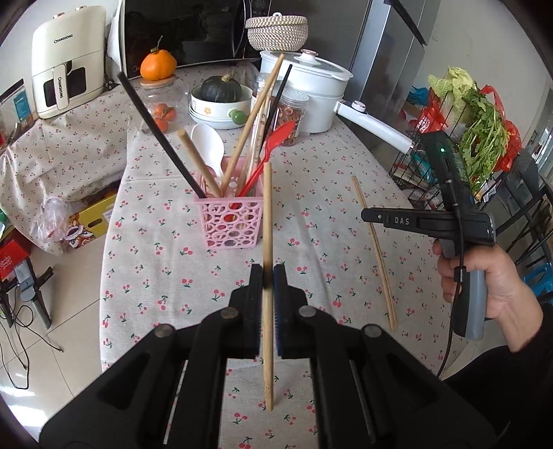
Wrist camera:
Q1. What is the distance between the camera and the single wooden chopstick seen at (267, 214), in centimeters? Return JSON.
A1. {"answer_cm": 14.5}

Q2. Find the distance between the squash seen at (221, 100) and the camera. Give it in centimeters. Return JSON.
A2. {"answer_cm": 41.4}

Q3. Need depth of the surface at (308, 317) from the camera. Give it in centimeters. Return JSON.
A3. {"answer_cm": 7.2}

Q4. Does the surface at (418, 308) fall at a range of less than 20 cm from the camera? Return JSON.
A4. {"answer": false}

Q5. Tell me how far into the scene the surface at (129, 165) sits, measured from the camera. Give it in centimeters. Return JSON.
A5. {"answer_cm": 34.4}

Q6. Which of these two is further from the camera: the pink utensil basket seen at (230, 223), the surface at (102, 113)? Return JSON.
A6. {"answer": "surface at (102, 113)"}

